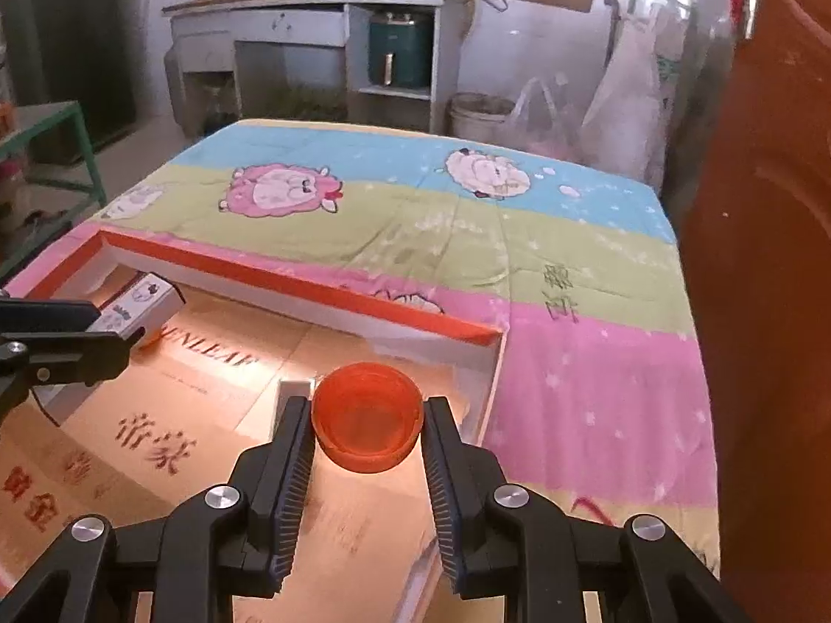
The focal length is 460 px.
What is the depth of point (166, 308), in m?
0.178
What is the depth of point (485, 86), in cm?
174.6
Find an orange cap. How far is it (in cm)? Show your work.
Pixel: (369, 414)
Opposite edges: (367, 362), (367, 472)
Size in the image = 472 - 362 = 110 px
Physical size ≈ 3.0 cm
Depth = focal length × physical size / size in the image = 460 × 3.0 / 110 = 12.5 cm
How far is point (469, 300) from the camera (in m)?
0.294
